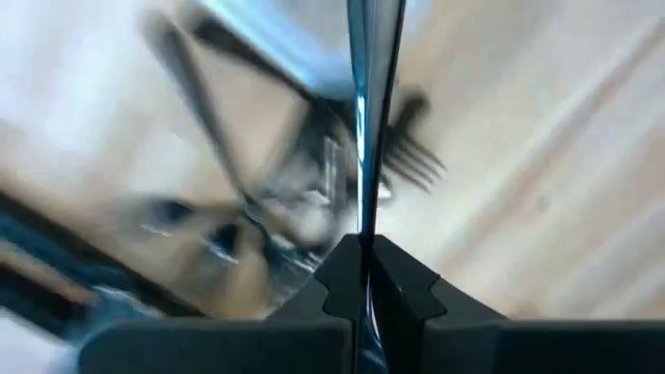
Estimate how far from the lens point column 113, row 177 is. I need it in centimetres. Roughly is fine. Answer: 23 centimetres
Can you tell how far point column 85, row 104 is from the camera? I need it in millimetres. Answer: 212 millimetres
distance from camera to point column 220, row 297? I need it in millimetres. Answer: 253 millimetres
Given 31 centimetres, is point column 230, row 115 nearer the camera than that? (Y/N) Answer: Y
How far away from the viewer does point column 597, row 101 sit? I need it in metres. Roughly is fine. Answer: 0.20 metres
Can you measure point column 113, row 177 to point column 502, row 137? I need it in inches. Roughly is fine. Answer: 10 inches
